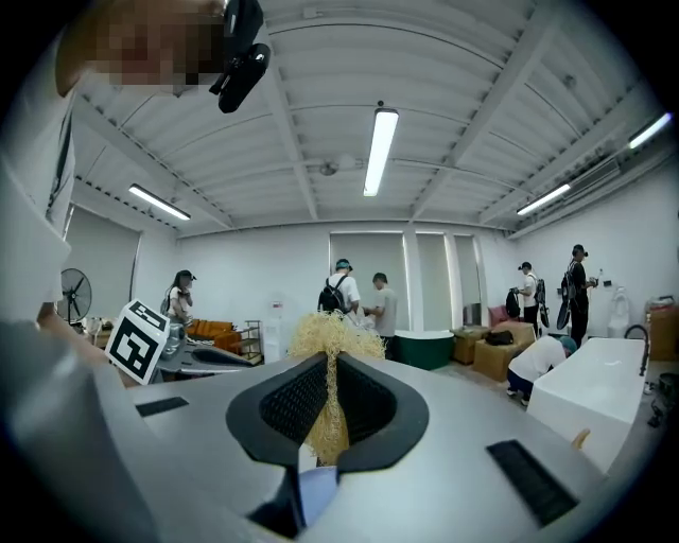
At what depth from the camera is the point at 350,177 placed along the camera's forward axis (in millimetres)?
2073

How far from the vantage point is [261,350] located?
2662mm

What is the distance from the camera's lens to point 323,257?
298.2 cm

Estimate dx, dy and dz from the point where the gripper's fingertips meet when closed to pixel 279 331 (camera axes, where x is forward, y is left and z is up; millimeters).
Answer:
(2363, 961, -910)

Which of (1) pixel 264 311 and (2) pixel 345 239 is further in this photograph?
(2) pixel 345 239

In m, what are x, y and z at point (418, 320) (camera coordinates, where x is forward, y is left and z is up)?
(2.741, -1.485, -0.892)

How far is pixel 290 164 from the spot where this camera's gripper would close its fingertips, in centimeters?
202.7

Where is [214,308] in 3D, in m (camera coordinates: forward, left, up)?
(2.838, 2.584, -0.737)

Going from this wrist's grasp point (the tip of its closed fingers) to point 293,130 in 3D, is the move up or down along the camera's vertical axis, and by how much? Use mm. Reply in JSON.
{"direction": "up", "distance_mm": 1435}

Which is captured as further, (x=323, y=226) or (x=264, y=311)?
(x=323, y=226)

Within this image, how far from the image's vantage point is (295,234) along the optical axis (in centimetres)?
305.7

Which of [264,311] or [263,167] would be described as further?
[264,311]

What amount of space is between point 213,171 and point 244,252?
1706 mm

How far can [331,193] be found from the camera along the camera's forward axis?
7.968 feet

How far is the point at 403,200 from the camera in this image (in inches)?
103.38

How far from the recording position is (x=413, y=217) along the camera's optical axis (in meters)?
2.777

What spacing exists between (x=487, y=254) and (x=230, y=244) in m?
5.756

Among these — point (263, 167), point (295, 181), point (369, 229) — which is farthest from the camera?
point (369, 229)

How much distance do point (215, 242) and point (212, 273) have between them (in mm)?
703

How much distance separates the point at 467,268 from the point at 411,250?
1463 millimetres

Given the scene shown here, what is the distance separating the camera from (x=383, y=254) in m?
3.058

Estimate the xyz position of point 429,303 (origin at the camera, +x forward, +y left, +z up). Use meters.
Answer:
(2.882, -1.777, -0.609)

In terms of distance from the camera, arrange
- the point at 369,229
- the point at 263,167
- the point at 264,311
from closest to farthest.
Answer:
the point at 263,167 → the point at 264,311 → the point at 369,229

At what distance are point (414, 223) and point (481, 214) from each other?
63.66 inches

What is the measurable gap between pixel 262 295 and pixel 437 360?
10.620 ft

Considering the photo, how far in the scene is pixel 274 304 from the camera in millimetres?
2556

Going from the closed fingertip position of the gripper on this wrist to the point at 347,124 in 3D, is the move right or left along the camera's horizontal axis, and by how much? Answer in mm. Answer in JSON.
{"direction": "right", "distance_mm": 96}
